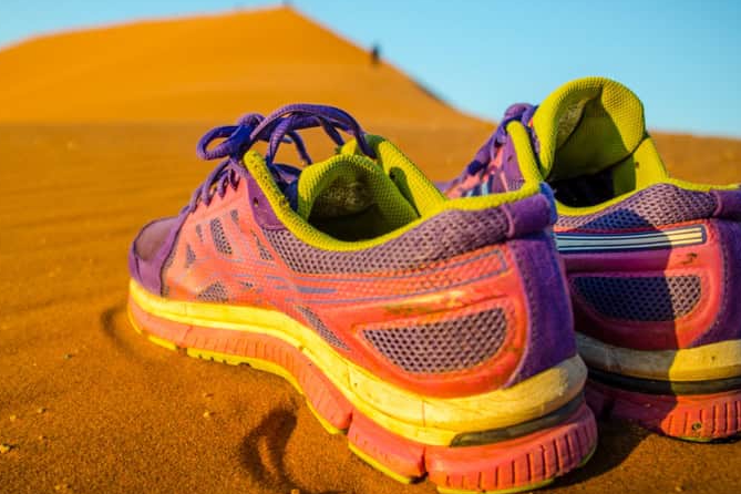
In camera coordinates, the yellow midsole at (372,387) has a depth of 291 millimeters.
From the lens, the shoe outsole at (378,441) is about 285 millimeters away.
The 3D distance between the yellow midsole at (372,387) and the shoe outsole at (378,441) comes to 22 millimeters.
Relative to the camera, the spot at (686,259) sits at a depth of 299 millimeters.
The z-distance from the camera to the spot at (712,367) is 295 millimeters.
The spot at (675,226) appears at a camera distance of 302 millimeters.
The distance from the camera to the spot at (546,281) comes out to 263 millimeters.
The 3D distance between the spot at (686,259) and the spot at (546,281) comes to 84 millimeters.
